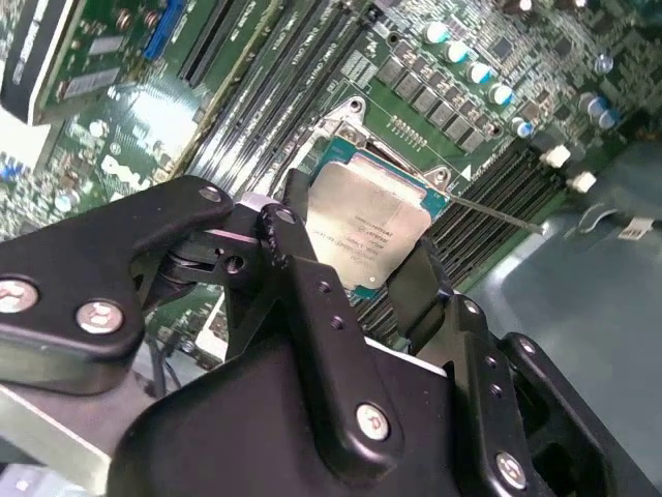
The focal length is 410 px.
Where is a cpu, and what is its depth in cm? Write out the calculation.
Pixel: (374, 223)
Edge pixels: (309, 186), (411, 250)
Span in the image = √((411 - 309)² + (250 - 186)²) = 120 px
Physical span ≈ 4.3 cm
Depth = focal length · physical span / span in the image = 410 · 4.3 / 120 = 14.7 cm
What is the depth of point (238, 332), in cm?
9.9
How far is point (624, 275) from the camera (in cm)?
17.2
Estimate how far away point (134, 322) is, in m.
0.062
